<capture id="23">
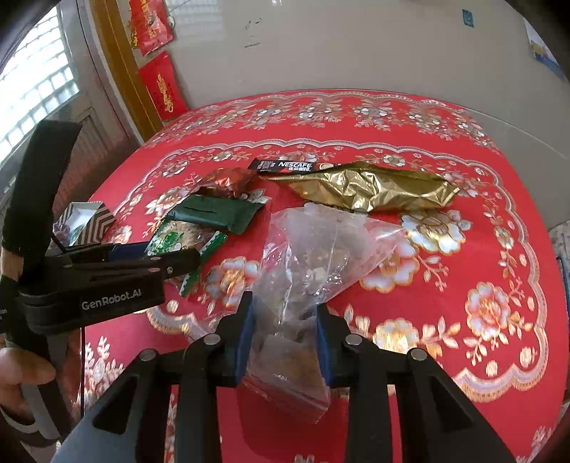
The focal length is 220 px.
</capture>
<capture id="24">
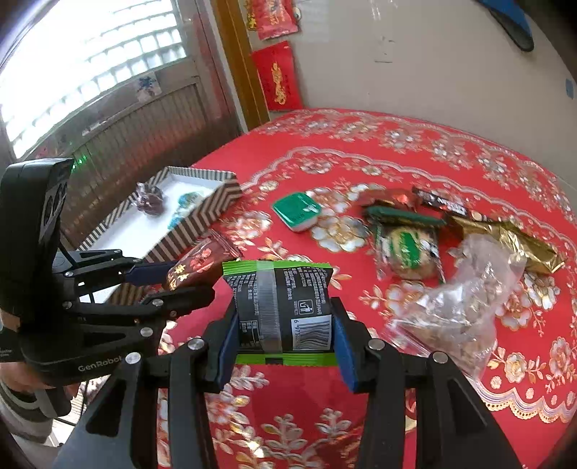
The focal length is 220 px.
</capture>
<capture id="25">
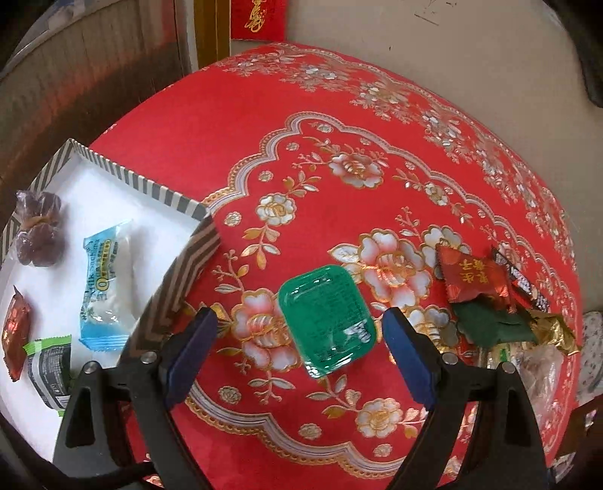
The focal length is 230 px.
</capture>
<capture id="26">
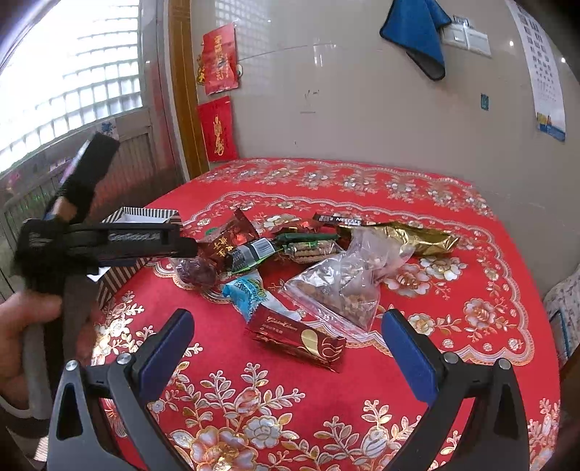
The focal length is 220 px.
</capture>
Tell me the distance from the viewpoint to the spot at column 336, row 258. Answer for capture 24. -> 20.6 cm, roughly.
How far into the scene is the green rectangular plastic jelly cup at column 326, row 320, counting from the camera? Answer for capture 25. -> About 11.1 cm.
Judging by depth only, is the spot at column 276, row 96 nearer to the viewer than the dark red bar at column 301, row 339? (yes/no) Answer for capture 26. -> No.
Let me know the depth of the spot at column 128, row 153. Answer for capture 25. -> It's 17.2 cm away.
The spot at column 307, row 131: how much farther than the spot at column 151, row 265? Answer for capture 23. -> The gap is 18.4 cm.
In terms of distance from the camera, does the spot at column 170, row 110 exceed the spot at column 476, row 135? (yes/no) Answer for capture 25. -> No.
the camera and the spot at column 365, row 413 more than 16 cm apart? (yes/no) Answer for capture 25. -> No.
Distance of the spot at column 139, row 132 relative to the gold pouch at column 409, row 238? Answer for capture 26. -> 84.7 cm
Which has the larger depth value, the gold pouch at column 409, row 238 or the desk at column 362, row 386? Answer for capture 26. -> I'd go with the gold pouch.
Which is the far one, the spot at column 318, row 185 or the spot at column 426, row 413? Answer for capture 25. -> The spot at column 318, row 185, by depth.
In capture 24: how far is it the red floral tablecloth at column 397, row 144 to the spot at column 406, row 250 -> Somewhere around 28.1 cm.
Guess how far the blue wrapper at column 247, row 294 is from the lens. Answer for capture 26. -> Somewhere near 20.9 cm.
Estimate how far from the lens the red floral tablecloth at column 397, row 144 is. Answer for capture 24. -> Its depth is about 34.6 cm.
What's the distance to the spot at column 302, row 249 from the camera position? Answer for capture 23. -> Its depth is about 12.5 cm.
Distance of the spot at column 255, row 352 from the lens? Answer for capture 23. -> 10.9 cm, roughly.
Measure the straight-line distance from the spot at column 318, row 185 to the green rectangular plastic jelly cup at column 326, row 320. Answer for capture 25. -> Roughly 10.5 cm in a straight line.
